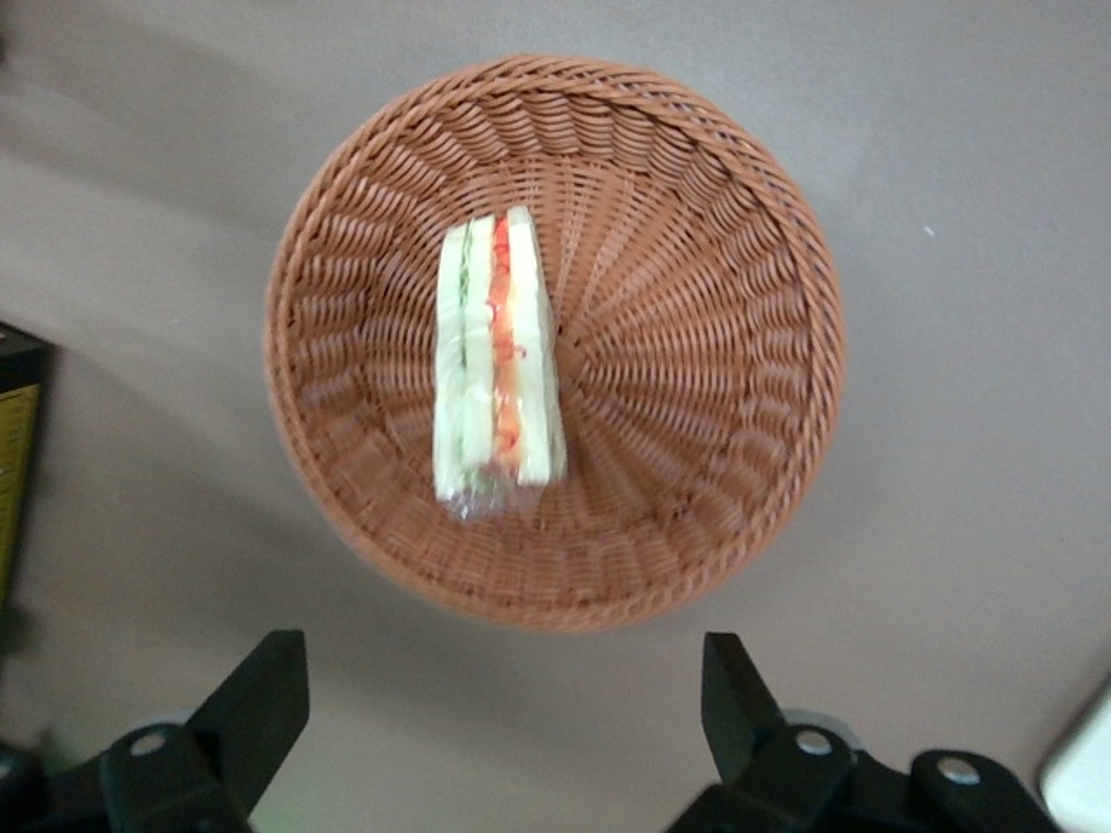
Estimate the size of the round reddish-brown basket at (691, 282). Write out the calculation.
Physical size ≈ 28.9 cm
Opposite edges: (267, 318), (841, 368)
Size in pixels = √((841 − 267)² + (368 − 318)²) = 576 px
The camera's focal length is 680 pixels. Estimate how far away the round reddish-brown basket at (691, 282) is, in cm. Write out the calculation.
Depth = focal length × physical size / size in pixels = 680 × 28.9 / 576 = 34.1 cm
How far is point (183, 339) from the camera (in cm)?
40.7
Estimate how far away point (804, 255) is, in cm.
31.2
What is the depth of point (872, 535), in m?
0.410
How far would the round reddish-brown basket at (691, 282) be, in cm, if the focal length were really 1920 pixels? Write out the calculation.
Depth = focal length × physical size / size in pixels = 1920 × 28.9 / 576 = 96.3 cm
